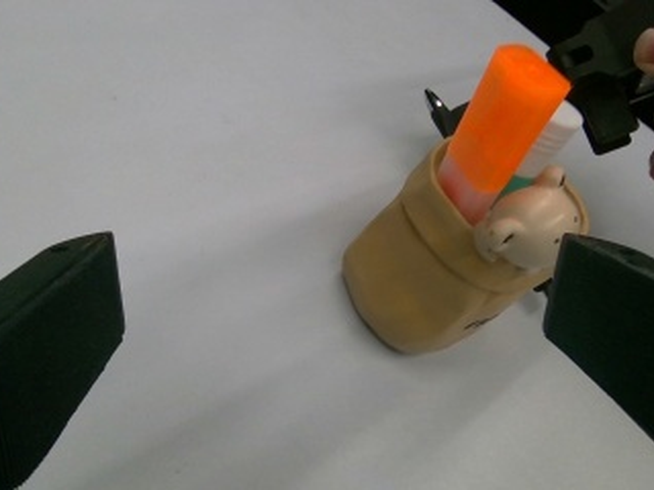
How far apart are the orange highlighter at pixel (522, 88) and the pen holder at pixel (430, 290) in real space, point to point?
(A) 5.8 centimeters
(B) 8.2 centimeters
(B)
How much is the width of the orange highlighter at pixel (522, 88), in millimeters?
22 millimeters
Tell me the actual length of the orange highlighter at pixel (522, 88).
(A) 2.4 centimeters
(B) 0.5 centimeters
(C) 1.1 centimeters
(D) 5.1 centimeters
(D)
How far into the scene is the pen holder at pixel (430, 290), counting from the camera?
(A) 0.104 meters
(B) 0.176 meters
(B)
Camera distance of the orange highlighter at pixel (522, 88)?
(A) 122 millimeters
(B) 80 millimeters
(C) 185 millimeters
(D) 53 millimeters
(A)
